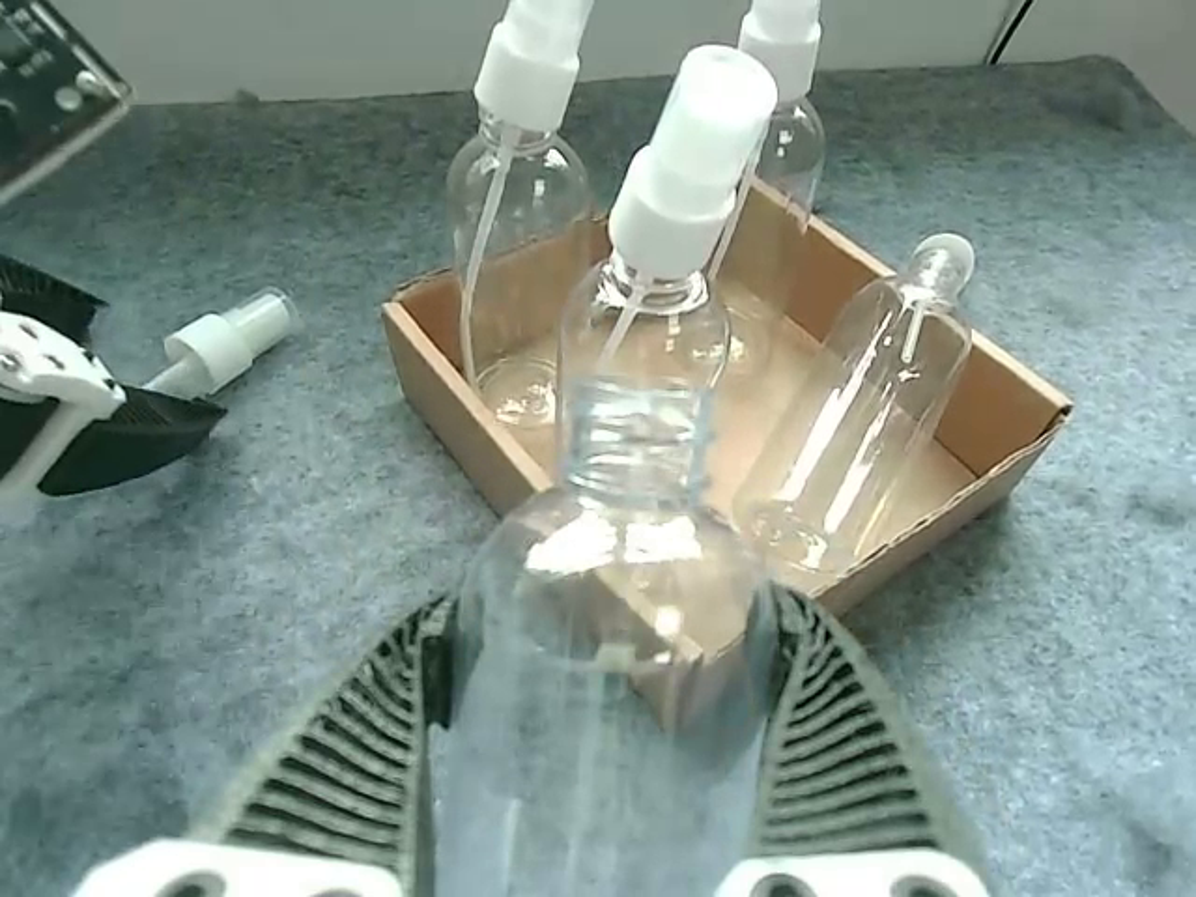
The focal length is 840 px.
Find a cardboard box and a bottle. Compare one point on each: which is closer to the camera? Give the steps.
Cardboard box: at (1002, 415), depth ≈ 27.4 cm
Bottle: at (815, 494), depth ≈ 24.8 cm
Comparison: 24.8 < 27.4
Answer: bottle
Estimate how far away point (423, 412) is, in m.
0.281
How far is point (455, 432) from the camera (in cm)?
26.2
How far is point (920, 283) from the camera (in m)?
0.264
